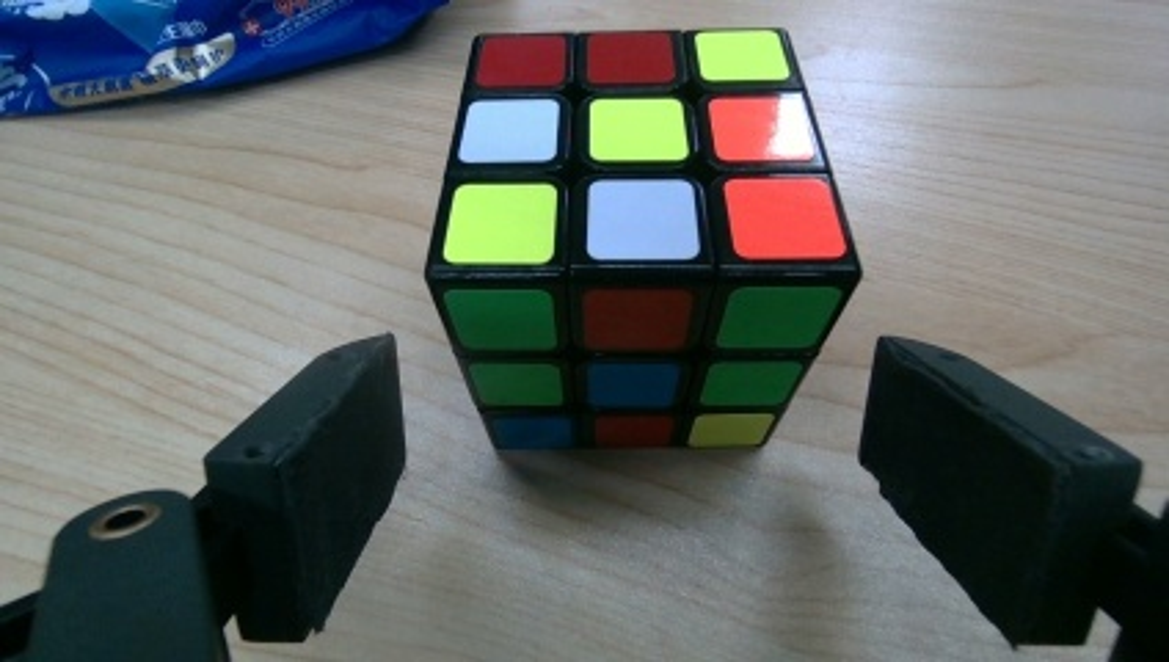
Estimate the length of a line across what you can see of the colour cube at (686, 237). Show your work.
True size ≈ 5.5 cm
Endpoints: (433, 241), (849, 236)
Apparent size = √((849 − 433)² + (241 − 236)²) = 416 px
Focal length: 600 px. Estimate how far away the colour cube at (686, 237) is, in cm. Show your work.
Depth = focal length × true size / apparent size = 600 × 5.5 / 416 = 7.9 cm
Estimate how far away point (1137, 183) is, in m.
0.160
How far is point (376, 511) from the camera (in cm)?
8.4
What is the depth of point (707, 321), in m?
0.084
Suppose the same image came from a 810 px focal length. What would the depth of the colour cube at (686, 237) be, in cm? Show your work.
Depth = focal length × true size / apparent size = 810 × 5.5 / 416 = 10.7 cm
